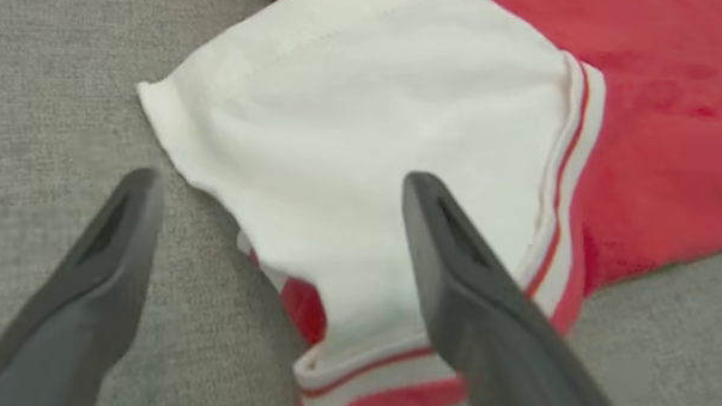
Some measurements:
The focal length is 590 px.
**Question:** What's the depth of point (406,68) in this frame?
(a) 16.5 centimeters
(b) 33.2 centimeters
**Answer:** a

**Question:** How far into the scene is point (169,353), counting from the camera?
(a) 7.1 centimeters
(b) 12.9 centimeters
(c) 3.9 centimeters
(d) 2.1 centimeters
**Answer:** b

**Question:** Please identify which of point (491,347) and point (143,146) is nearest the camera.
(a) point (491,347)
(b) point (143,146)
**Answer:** a

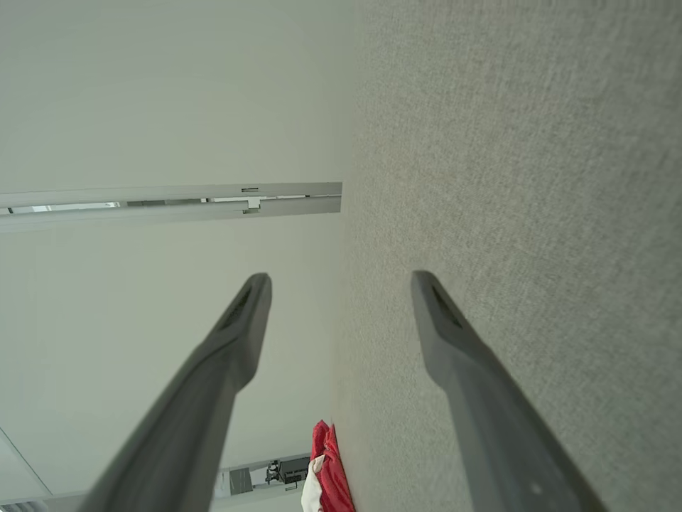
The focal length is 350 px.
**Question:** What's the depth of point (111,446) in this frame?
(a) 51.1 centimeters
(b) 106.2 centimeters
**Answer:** b

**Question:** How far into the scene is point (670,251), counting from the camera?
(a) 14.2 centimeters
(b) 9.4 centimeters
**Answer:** b

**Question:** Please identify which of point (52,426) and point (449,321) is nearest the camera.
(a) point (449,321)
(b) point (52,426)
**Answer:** a

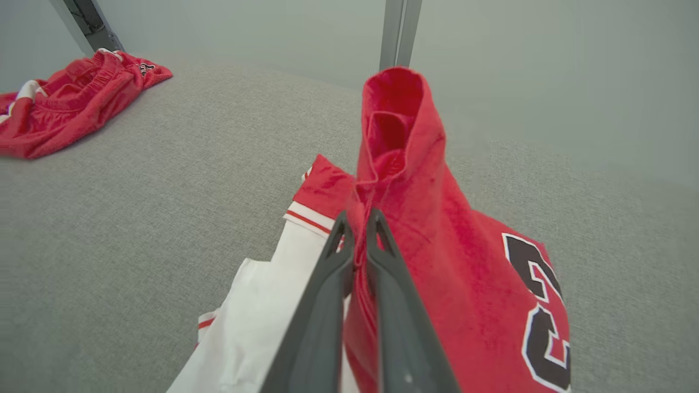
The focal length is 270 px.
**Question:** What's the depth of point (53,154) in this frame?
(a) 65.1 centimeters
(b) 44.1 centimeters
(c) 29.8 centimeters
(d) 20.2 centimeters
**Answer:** c

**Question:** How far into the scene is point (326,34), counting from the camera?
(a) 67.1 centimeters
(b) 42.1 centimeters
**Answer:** a

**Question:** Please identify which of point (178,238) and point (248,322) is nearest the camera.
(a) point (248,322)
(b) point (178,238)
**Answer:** a

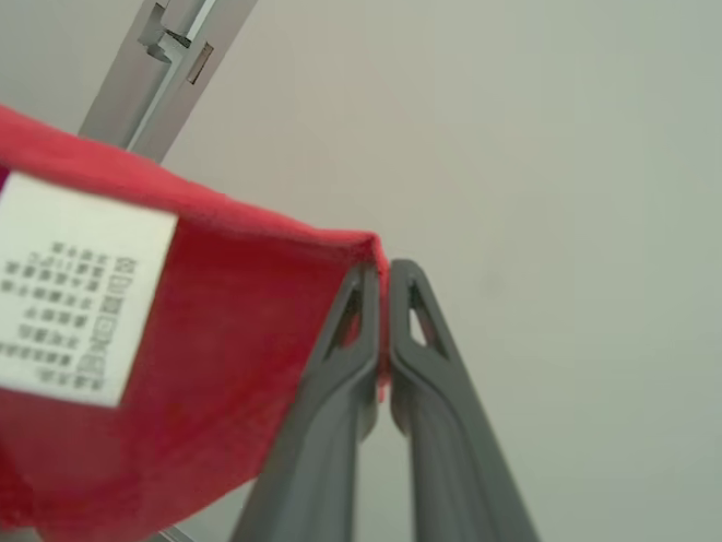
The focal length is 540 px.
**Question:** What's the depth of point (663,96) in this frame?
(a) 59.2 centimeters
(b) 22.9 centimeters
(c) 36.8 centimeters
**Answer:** c

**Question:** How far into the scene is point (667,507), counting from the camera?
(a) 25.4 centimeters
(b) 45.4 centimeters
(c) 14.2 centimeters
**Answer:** b

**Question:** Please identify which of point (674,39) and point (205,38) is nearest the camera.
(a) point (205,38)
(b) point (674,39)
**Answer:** b

